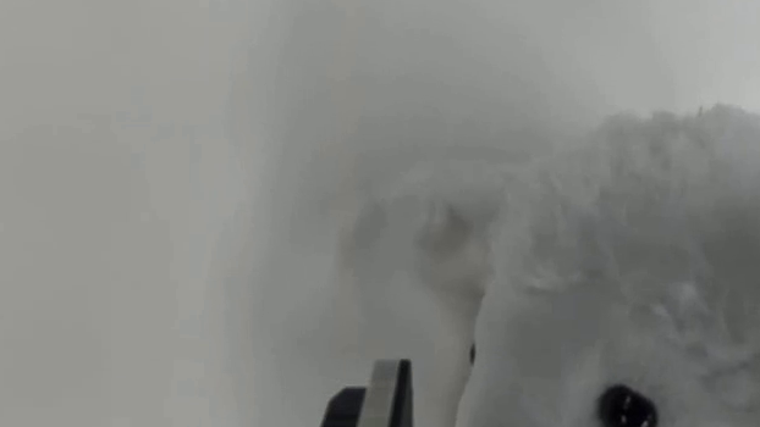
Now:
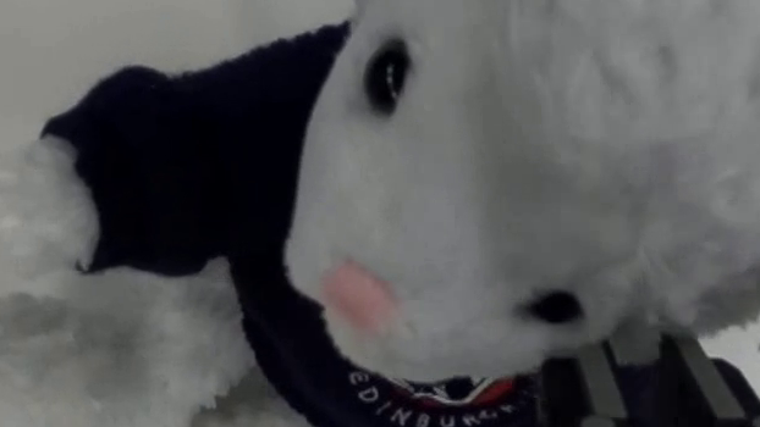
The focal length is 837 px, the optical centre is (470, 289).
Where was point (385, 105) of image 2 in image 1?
moved
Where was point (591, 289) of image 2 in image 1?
moved
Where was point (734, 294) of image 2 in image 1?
moved
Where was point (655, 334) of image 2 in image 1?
moved
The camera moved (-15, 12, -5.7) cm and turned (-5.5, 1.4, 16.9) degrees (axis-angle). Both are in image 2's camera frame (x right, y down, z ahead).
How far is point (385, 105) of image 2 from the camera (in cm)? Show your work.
Same point in image 1: it moved, so can't triangulate
Depth ≈ 14.3 cm
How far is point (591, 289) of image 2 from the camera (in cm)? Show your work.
Same point in image 1: it moved, so can't triangulate
Depth ≈ 15.1 cm
